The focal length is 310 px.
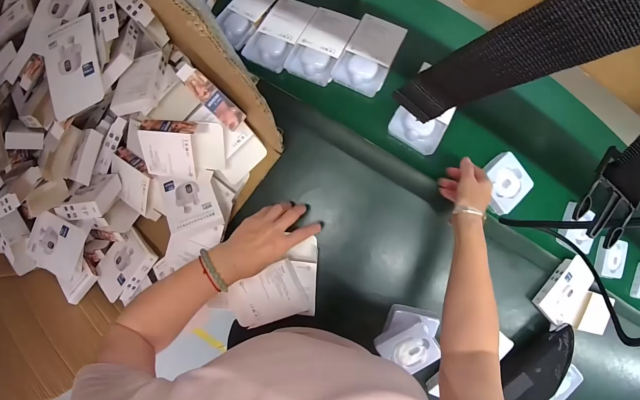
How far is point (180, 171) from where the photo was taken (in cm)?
46.0

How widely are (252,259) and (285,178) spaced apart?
0.628ft

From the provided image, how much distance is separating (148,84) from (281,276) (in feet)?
1.183

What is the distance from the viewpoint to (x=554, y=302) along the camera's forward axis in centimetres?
45.5

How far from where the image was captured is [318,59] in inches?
20.98

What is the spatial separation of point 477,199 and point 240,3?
1.901 ft

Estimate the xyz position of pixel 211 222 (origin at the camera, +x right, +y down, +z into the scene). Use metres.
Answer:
(-0.166, 0.037, 0.458)

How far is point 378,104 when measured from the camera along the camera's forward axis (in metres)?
0.524

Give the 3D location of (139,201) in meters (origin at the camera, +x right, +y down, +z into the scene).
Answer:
(-0.325, 0.011, 0.493)

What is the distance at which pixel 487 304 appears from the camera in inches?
13.46

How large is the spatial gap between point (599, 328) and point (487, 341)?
1.402 ft

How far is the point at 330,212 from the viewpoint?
55.5 centimetres

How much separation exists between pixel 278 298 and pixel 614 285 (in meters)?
0.734

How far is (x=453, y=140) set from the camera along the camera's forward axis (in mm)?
504

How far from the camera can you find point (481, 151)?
503mm

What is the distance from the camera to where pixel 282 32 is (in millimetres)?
529

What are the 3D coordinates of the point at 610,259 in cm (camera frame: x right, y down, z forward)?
(60.7, 15.3, 44.9)
